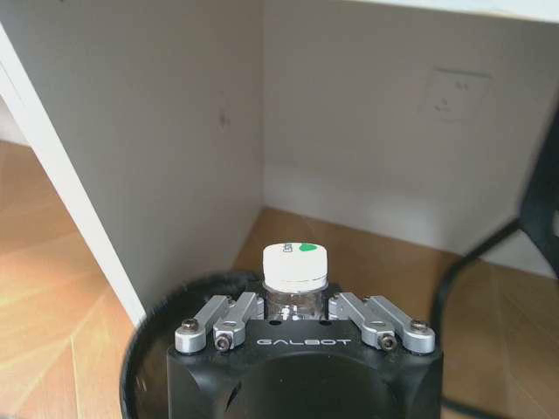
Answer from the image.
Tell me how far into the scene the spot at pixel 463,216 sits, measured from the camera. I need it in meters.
0.773 meters
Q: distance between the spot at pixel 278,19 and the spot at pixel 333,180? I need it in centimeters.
36.8 centimeters
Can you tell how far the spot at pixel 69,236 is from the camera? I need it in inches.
33.6 inches
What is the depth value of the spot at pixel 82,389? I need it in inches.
22.8 inches
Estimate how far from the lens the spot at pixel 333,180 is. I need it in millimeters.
827 millimeters
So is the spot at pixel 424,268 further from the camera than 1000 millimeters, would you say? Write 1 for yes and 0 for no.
0
